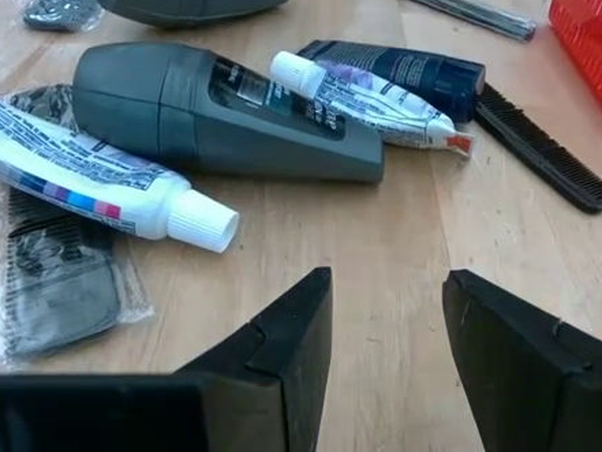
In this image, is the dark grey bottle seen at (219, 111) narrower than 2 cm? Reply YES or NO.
NO
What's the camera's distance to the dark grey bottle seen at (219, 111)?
14.8 cm
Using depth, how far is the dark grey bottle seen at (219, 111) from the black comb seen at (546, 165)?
14.5 cm
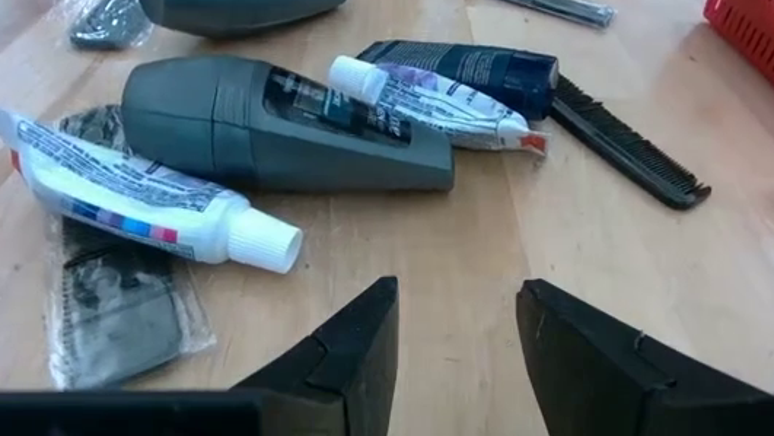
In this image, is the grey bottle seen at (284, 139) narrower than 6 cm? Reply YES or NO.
YES
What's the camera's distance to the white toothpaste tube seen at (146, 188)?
14.6 cm
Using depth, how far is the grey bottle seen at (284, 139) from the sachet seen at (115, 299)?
6.9 cm
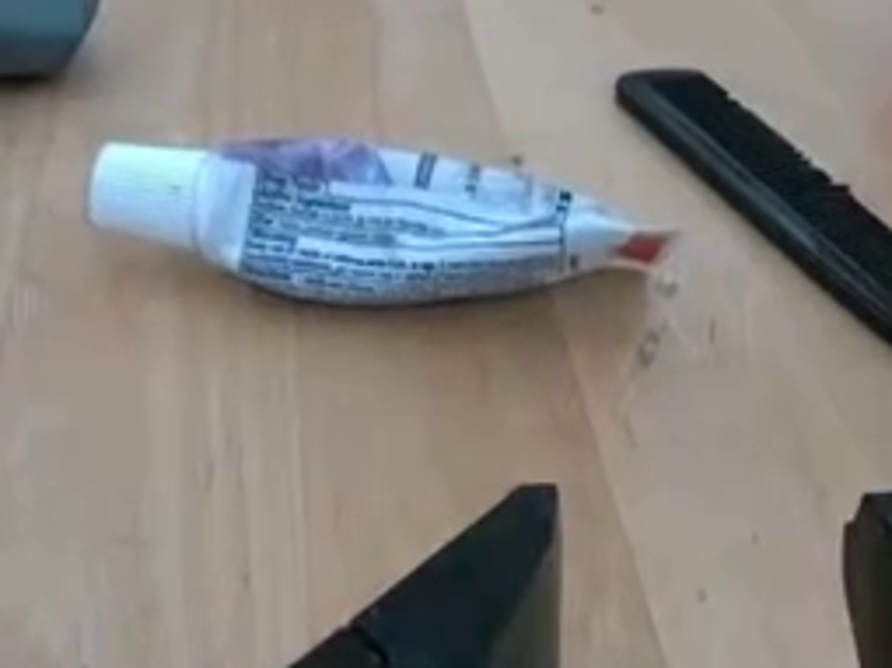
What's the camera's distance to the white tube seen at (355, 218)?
19.6 cm
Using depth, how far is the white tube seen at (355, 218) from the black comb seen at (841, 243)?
10.1 cm
